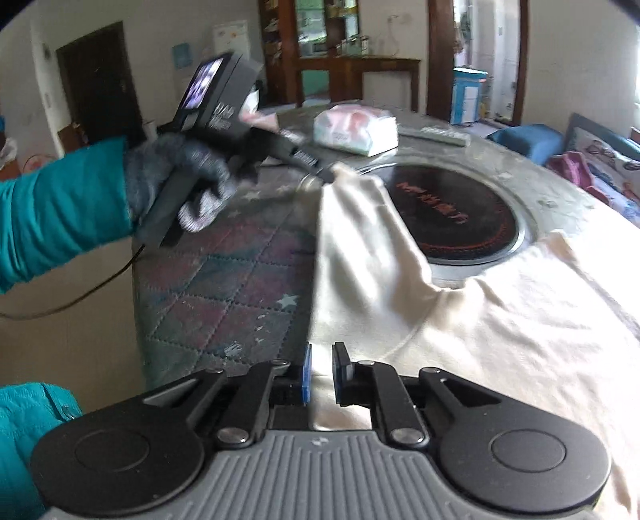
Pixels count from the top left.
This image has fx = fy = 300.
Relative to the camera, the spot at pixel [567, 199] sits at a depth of thirty-seven centimetres.
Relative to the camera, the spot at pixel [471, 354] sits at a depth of nineteen centimetres.
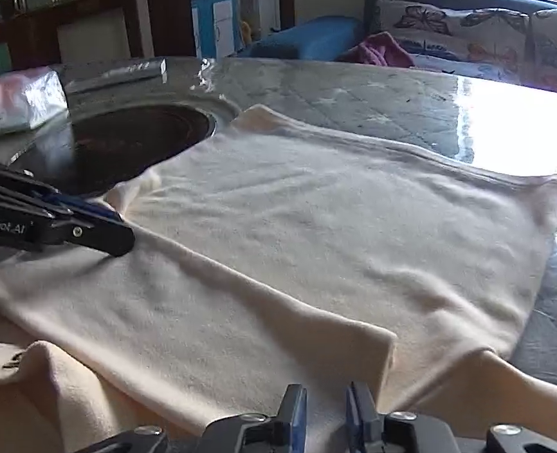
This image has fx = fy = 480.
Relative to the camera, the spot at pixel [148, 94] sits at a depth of sixty-two centimetres.
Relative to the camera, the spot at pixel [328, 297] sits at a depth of twenty-four centimetres.
